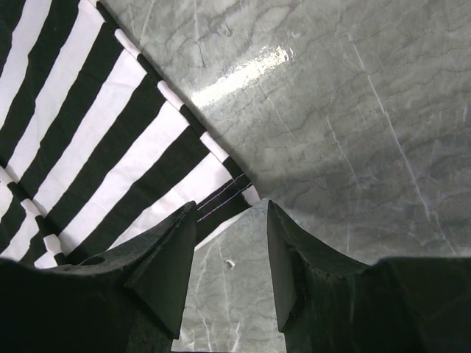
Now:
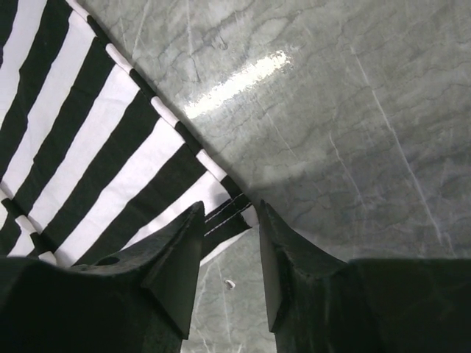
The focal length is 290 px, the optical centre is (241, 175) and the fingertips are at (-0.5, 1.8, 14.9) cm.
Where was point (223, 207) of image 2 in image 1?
[225, 188]
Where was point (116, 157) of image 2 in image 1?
[122, 140]
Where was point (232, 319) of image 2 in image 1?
[232, 298]
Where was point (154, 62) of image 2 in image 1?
[161, 47]
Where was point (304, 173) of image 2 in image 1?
[302, 155]
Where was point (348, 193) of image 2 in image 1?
[343, 173]
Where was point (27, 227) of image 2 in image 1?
[32, 210]
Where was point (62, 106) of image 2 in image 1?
[70, 90]
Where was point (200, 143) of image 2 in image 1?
[204, 126]
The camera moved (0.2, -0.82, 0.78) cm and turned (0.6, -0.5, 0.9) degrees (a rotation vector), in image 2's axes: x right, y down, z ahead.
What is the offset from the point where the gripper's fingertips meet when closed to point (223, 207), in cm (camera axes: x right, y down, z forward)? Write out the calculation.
Same point in image 1: (225, 188)
Lens distortion: small
Corrected for the turn = (225, 188) rotated by (-0.6, 0.5, -0.9) degrees = (228, 191)
Shift in y = 191 − 207 = -16 px
Pixels from centre = 191 − 175 = 16 px
Depth = (focal length × move down − pixels from centre × move ahead) ÷ shift = (290 × (-0.82) − 16 × 0.78) ÷ (-16) = (-237.8 − 12.48) ÷ (-16) = -250.28 ÷ (-16) = 15.6 cm
Right of the camera = (x − centre x) × depth ÷ focal length = (223 − 241) × 15.6 ÷ 290 = -1.0 cm
Down from the camera = (y − centre y) × depth ÷ focal length = (207 − 175) × 15.6 ÷ 290 = 1.7 cm
Offset = (right, down, depth) − fingertips = (-1.0, 1.7, 15.6) − (-0.5, 1.8, 14.9) = (-0.5, -0.1, 0.7) cm
If I closed now, would that point be between the fingertips? yes
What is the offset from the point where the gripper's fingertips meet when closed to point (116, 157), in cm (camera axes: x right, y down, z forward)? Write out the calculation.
Same point in image 1: (122, 140)
Lens distortion: small
Corrected for the turn = (122, 140) rotated by (-0.6, 0.5, -0.9) degrees = (125, 145)
Shift in y = 145 − 157 = -12 px
Pixels from centre = 145 − 175 = -30 px
Depth = (focal length × move down − pixels from centre × move ahead) ÷ shift = (290 × (-0.82) − (-30) × 0.78) ÷ (-12) = (-237.8 − (-23.4)) ÷ (-12) = -214.4 ÷ (-12) = 17.9 cm
Right of the camera = (x − centre x) × depth ÷ focal length = (116 − 241) × 17.9 ÷ 290 = -7.7 cm
Down from the camera = (y − centre y) × depth ÷ focal length = (157 − 175) × 17.9 ÷ 290 = -1.1 cm
Offset = (right, down, depth) − fingertips = (-7.7, -1.1, 17.9) − (-0.5, 1.8, 14.9) = (-7.2, -2.9, 3.0) cm
If I closed now, would that point be between the fingertips? no
